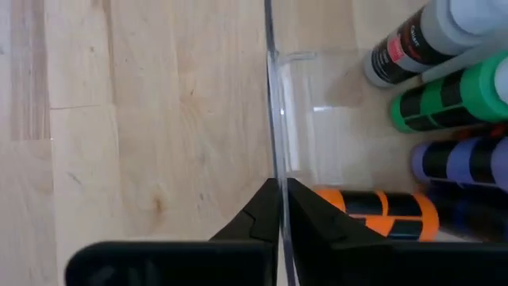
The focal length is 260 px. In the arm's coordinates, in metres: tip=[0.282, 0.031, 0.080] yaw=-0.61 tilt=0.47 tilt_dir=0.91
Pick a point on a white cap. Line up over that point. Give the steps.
White cap: pixel (480, 15)
Spot straight below the gripper: (267, 180)
Error right in the picture ~ 0.092 m
Error up in the picture ~ 0.078 m
Picture right, in the arm's axes = (cos(yaw), sin(yaw)) = (cos(-0.61), sin(-0.61)) = (0.820, -0.573)
Picture up, in the arm's axes = (-sin(yaw), cos(yaw)) = (0.573, 0.820)
Move = error right * picture right + error up * picture up = 0.092 * (0.820, -0.573) + 0.078 * (0.573, 0.820) = (0.120, 0.011) m
Target = tip + move = (0.282, 0.031) + (0.120, 0.011) = (0.402, 0.042) m
Distance to move = sqrt(0.120**2 + 0.011**2) = 0.121 m
Lined up to begin with (within 0.02 m)? 0.121 >= 0.02, so no
